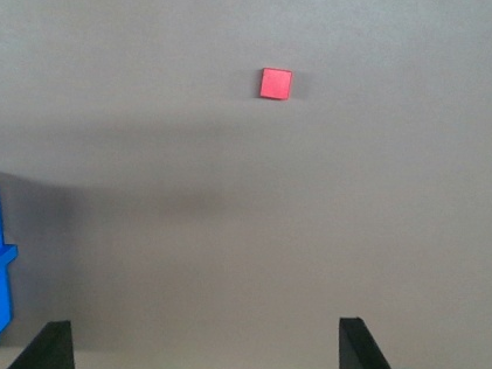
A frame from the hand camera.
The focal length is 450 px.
the red cube camera depth (mm) = 560
